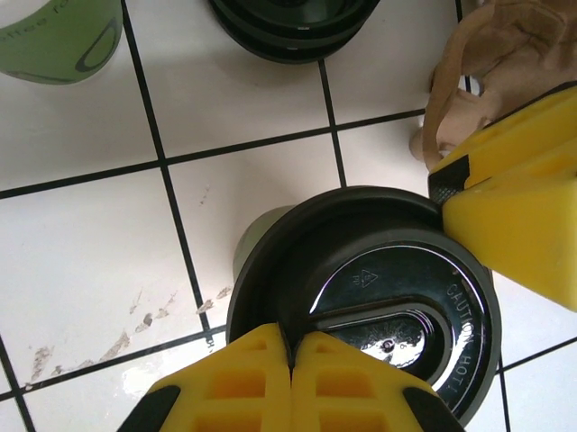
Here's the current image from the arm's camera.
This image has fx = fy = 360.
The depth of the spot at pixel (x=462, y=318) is 105 mm.
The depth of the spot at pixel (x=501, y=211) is 92 mm.
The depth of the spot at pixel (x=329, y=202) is 101 mm.
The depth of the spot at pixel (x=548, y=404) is 286 mm.
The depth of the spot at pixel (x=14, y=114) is 170 mm.
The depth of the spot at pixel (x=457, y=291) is 103 mm.
